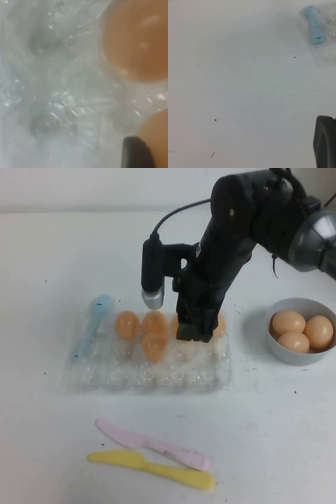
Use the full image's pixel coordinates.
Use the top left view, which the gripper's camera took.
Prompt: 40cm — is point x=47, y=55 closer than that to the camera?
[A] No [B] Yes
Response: [B] Yes

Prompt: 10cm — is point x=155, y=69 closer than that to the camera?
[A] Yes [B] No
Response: [B] No

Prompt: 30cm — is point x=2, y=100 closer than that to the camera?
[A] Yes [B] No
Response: [A] Yes

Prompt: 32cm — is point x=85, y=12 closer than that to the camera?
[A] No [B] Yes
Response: [B] Yes

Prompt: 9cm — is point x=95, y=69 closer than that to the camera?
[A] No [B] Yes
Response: [A] No

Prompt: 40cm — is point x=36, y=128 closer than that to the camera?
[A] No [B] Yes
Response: [B] Yes

